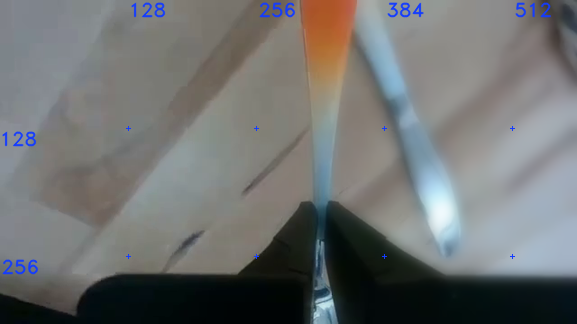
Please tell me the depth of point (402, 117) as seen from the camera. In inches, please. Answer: 5.0 in
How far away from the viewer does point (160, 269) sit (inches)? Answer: 5.9 in
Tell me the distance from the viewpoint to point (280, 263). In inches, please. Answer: 2.4 in
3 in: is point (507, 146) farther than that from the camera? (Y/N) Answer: Y
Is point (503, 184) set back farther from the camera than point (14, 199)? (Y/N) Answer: Y
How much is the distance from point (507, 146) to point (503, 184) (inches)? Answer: 1.0 in
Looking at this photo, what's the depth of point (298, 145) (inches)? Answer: 4.9 in
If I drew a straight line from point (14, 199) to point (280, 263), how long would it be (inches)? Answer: 4.8 in
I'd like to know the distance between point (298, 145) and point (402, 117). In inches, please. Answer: 1.8 in
